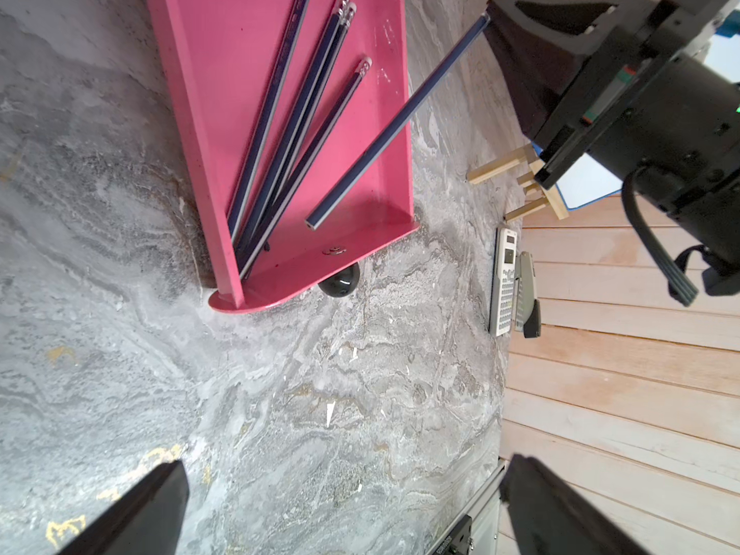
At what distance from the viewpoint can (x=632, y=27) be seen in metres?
0.155

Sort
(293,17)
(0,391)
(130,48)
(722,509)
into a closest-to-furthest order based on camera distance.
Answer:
(0,391)
(130,48)
(293,17)
(722,509)

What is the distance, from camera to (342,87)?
0.767ft

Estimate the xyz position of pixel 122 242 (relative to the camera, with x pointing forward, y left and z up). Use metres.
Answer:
(0.148, 0.113, 0.015)

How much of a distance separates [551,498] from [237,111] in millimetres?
199

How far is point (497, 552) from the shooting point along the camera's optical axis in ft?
2.398

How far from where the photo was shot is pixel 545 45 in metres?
0.179

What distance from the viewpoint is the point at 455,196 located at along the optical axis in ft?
1.430

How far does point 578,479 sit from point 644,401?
0.183m

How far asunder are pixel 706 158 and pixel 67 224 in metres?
0.276

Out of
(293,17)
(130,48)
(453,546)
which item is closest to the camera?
(130,48)

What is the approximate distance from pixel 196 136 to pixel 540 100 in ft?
0.570

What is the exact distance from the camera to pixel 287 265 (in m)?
0.209

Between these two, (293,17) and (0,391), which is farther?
(293,17)

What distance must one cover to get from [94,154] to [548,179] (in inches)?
9.22

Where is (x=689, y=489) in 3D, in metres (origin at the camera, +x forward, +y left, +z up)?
(0.598, -0.519, -0.323)

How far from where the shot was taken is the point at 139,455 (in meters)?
0.159

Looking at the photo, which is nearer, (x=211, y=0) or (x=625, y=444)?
(x=211, y=0)

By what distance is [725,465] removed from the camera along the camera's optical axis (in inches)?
22.76

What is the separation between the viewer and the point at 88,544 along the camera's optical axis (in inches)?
2.32

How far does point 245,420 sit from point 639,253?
717mm

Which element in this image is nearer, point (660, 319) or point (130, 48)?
point (130, 48)

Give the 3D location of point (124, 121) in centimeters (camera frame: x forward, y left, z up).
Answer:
(14.4, 11.0, 6.5)
